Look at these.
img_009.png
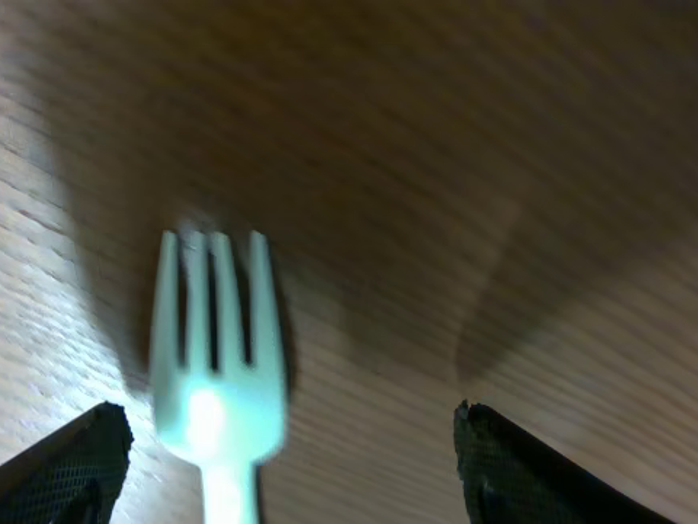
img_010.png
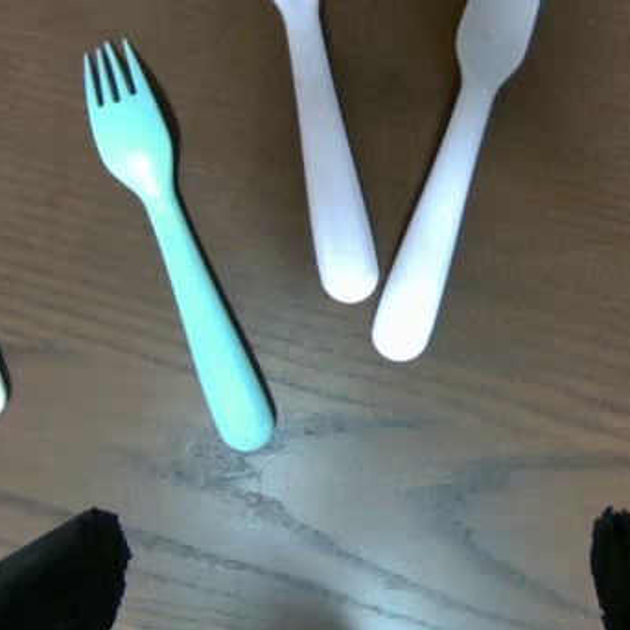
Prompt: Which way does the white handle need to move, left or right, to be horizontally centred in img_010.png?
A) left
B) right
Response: A) left

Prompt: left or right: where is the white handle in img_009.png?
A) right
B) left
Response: B) left

